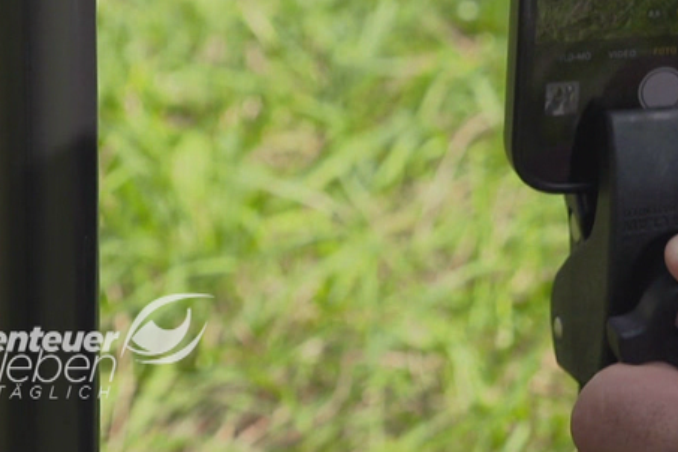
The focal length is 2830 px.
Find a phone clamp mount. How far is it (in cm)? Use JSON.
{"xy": [635, 234], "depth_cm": 68.4}
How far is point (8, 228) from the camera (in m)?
0.649
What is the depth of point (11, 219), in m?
0.648
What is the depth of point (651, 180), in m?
0.692
